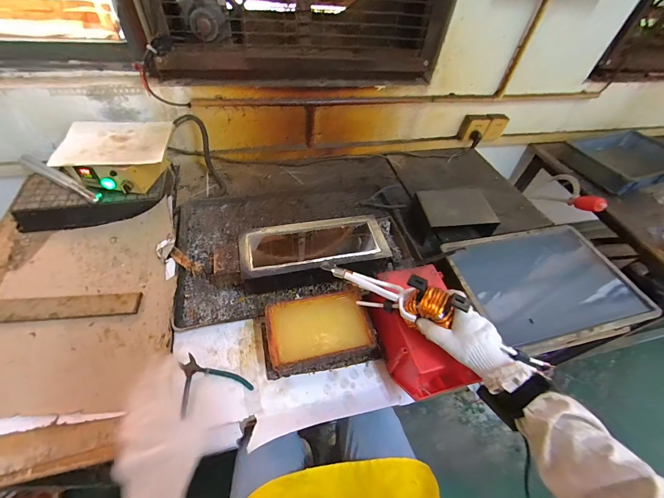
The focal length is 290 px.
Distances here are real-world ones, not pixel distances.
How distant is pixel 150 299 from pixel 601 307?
1.204m

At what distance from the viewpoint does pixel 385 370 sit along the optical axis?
22.98 inches

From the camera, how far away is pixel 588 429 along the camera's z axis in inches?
13.55

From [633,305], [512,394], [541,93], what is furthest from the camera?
[541,93]

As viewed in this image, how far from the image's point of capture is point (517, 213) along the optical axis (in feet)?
3.329

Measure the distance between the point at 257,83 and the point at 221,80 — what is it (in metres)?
0.112

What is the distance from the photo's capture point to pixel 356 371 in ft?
1.908

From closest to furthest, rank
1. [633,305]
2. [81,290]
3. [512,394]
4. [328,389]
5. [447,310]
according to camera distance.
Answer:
[512,394] < [447,310] < [328,389] < [81,290] < [633,305]

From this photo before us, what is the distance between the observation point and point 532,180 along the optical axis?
4.655 ft

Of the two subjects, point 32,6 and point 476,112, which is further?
point 476,112

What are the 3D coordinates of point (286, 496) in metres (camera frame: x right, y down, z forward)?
(-0.073, 0.396, 0.463)

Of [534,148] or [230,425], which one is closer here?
[230,425]

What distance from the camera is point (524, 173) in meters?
1.410

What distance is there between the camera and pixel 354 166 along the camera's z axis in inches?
42.56

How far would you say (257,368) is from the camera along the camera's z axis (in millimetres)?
567

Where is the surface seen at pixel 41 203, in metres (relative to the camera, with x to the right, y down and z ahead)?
(-0.746, -0.116, 0.745)

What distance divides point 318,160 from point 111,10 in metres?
0.675

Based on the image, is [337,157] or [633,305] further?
[337,157]

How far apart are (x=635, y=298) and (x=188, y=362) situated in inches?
41.70

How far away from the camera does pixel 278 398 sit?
0.540 metres

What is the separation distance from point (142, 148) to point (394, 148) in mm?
887

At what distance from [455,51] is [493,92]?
0.256 m

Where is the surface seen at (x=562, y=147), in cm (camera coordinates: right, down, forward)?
(99.0, -43.8, 124.3)
